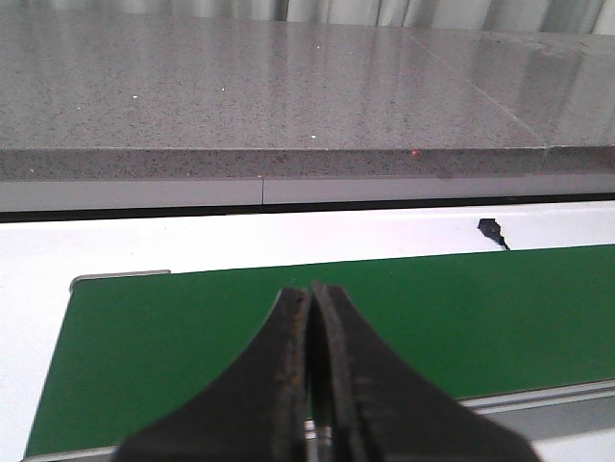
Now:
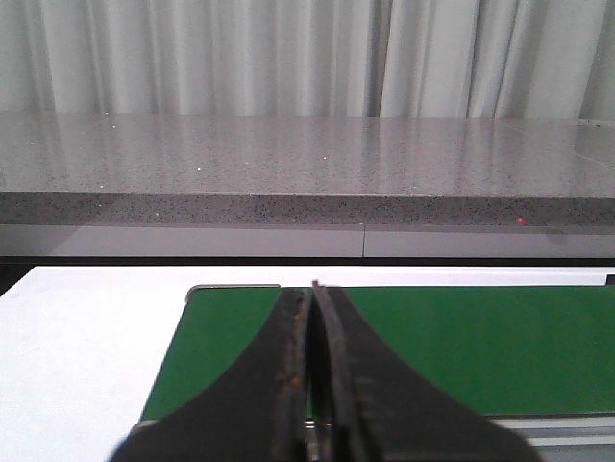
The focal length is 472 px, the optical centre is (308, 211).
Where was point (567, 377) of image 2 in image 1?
[422, 363]
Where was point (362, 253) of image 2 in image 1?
[262, 201]
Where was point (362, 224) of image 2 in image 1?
[260, 176]
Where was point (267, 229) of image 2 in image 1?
[161, 182]
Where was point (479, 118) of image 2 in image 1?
[388, 27]
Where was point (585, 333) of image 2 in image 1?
[445, 310]
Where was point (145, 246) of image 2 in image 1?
[24, 202]
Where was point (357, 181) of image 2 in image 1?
[256, 127]
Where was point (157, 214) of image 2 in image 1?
[32, 170]
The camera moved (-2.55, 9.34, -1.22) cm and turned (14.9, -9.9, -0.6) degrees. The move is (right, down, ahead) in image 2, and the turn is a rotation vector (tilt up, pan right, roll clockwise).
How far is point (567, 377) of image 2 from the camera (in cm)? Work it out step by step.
In image 1: (422, 363)
Lens distortion: small
Without the rotation = (422, 363) rotated by (-14.9, 9.9, 0.6) degrees = (534, 533)
Parallax in y = 533 - 377 = 156 px
Pixels from centre = 533 - 211 = 322 px
Depth = (focal length * move down - pixels from centre * move ahead) / parallax = (472 * 9.34 - 322 * (-1.22)) / 156 = (4408.48 - (-392.84)) / 156 = 4801.32 / 156 = 30.8 cm
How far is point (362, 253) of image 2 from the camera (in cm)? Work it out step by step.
In image 1: (262, 201)
Lens distortion: small
Without the rotation = (262, 201) rotated by (-14.9, 9.9, 0.6) degrees = (344, 326)
Parallax in y = 326 - 253 = 73 px
Pixels from centre = 326 - 211 = 115 px
Depth = (focal length * move down - pixels from centre * move ahead) / parallax = (472 * 9.34 - 115 * (-1.22)) / 73 = (4408.48 - (-140.3)) / 73 = 4548.78 / 73 = 62.3 cm
